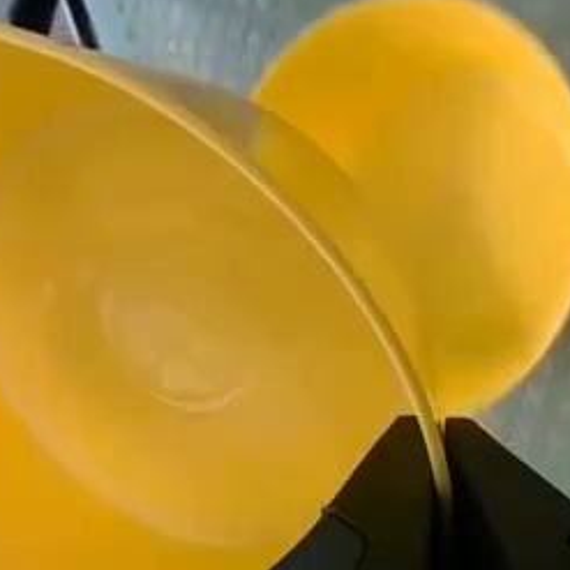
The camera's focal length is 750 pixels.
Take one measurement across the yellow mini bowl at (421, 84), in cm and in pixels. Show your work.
Real span ≈ 10.9 cm
Edges: (359, 2), (557, 336)
Span in the image = √((557 - 359)² + (336 - 2)²) = 388 px
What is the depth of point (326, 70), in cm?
22.9
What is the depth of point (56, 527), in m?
0.149
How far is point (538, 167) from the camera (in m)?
0.221
